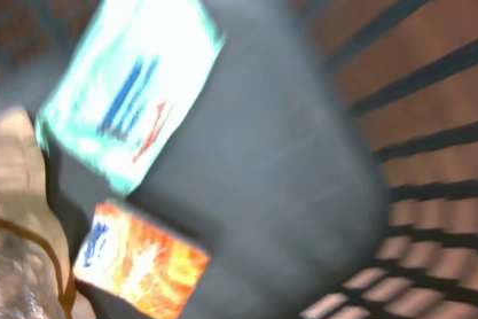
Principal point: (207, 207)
Q1. Compute the position of the mint-green tissue pack relative to the camera in cm. Axis convention: x right, y down, z forward.
A1. (-5.4, -5.4, 21.3)

